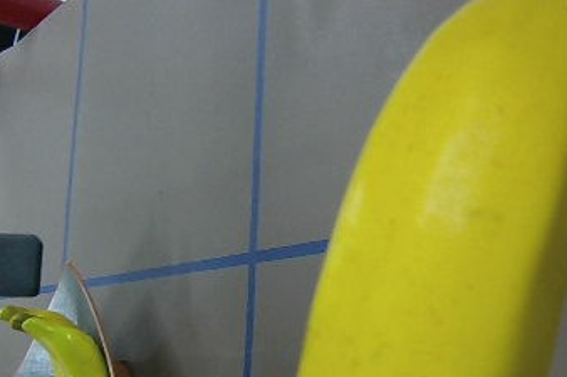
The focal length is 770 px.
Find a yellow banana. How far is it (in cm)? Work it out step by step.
Location: (467, 205)
Edges: (319, 282), (552, 350)
Span in pixels = √((552 − 319)² + (350 − 282)²) = 243 px
Actual span ≈ 3.1 cm
Depth = focal length × actual span ÷ span in pixels = 770 × 3.1 ÷ 243 = 9.8 cm
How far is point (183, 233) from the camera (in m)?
0.73
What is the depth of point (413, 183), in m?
0.10
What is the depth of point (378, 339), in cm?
9.6
